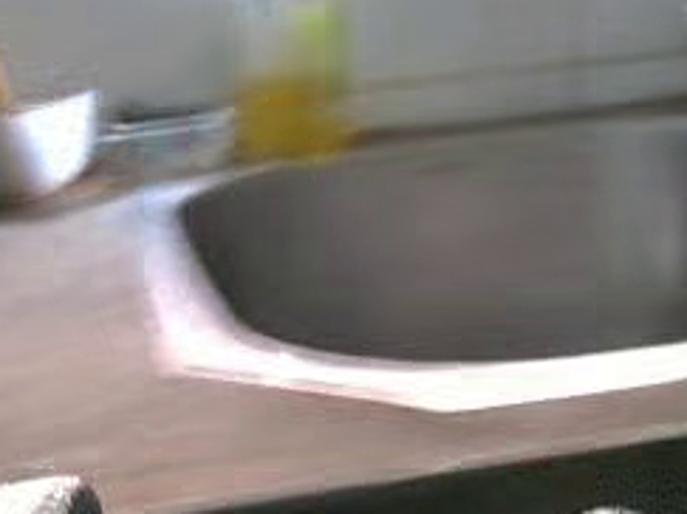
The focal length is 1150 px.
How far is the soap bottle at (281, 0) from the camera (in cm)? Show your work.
Actual span ≈ 6.5 cm
Edge pixels: (236, 0), (337, 0)
Span in pixels = 337 − 236 = 101 px
Distance from the camera = focal length × actual span / span in pixels = 1150 × 6.5 / 101 = 74.0 cm
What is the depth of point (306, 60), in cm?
73.3
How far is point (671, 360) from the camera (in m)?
0.336
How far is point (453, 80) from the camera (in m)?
0.826
